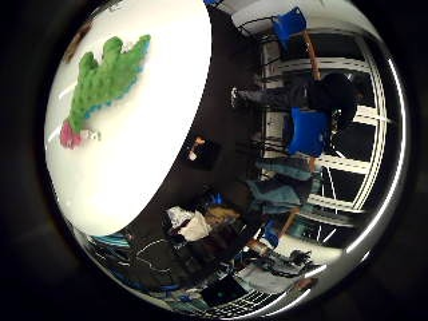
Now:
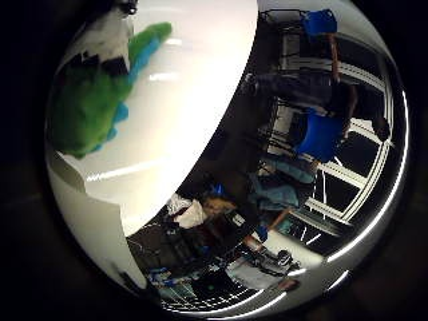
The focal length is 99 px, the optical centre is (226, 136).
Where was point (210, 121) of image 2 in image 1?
[182, 128]
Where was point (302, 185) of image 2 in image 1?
[301, 183]
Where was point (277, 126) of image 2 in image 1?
[269, 132]
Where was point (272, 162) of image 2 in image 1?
[266, 165]
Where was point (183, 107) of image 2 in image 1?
[165, 122]
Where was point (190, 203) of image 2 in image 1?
[192, 215]
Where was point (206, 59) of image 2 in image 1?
[175, 92]
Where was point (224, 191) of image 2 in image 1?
[223, 200]
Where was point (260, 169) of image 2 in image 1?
[260, 176]
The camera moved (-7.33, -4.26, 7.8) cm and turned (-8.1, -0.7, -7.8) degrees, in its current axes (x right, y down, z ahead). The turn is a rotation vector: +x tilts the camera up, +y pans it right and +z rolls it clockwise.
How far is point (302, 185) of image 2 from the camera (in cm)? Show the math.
Same point in image 1: (301, 183)
Lens distortion: too large to triangulate
Depth ~ 80.0 cm
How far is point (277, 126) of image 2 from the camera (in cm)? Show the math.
Same point in image 1: (269, 132)
Lens distortion: small
Corrected for the turn = (269, 132) rotated by (8.1, 0.7, 7.8) degrees = (272, 124)
Shift in x = 272 - 277 = -5 px, too small to triangulate
Depth ~ 207.2 cm
